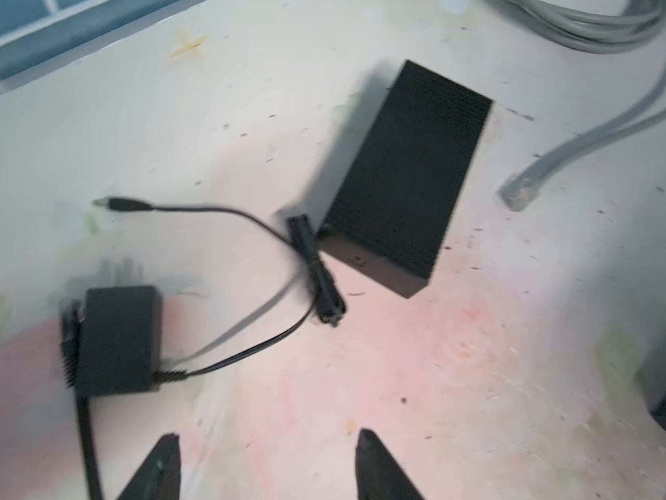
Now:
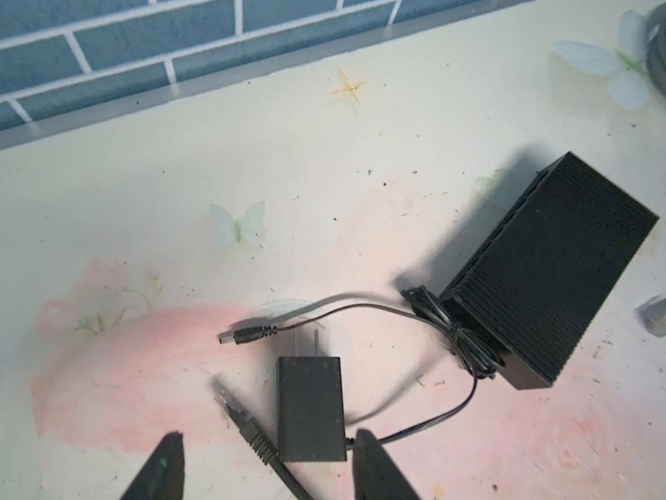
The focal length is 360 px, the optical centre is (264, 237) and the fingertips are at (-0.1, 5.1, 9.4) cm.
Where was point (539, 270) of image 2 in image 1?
[398, 177]
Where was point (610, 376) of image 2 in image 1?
[486, 260]
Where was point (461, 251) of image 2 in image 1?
[331, 181]
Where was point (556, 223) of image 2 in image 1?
[405, 129]
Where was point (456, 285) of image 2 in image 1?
[328, 214]
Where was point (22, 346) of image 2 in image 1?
out of view
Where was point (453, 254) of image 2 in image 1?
[325, 185]
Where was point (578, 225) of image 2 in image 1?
[425, 125]
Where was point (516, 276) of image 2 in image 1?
[378, 188]
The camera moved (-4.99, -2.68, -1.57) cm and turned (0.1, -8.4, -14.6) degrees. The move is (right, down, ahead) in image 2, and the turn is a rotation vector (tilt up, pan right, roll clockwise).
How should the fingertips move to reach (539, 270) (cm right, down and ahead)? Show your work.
In image 1: (398, 177)
Lens distortion: small
Without the rotation = (398, 177) rotated by (-0.1, 8.4, 14.6) degrees = (473, 219)
Parallax in x = 473 - 539 = -66 px
Pixels from centre = 473 - 264 = 209 px
Depth = (focal length * move right - pixels from centre * move ahead) / parallax = (360 * (-4.99) - 209 * (-1.57)) / (-66) = (-1796.4 - (-328.13)) / (-66) = -1468.27 / (-66) = 22.2 cm
Right of the camera ≈ 17.0 cm
Down from the camera ≈ 1.9 cm
From the fingertips = (right, down, depth) - fingertips = (17.0, 1.9, 22.2) - (-0.1, 5.1, 9.4) = (17.1, -3.2, 12.8) cm
Would the fingertips close on that exact spot? no
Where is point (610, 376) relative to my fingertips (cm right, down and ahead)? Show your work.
In image 1: (486, 260)
Lens distortion: small
Without the rotation = (486, 260) rotated by (-0.1, 8.4, 14.6) degrees = (551, 332)
Parallax in x = 551 - 610 = -59 px
Pixels from centre = 551 - 264 = 287 px
Depth = (focal length * move right - pixels from centre * move ahead) / parallax = (360 * (-4.99) - 287 * (-1.57)) / (-59) = (-1796.4 - (-450.59)) / (-59) = -1345.81 / (-59) = 22.8 cm
Right of the camera ≈ 22.0 cm
Down from the camera ≈ 8.2 cm
From the fingertips = (right, down, depth) - fingertips = (22.0, 8.2, 22.8) - (-0.1, 5.1, 9.4) = (22.1, 3.1, 13.4) cm
Would the fingertips close on that exact spot? no
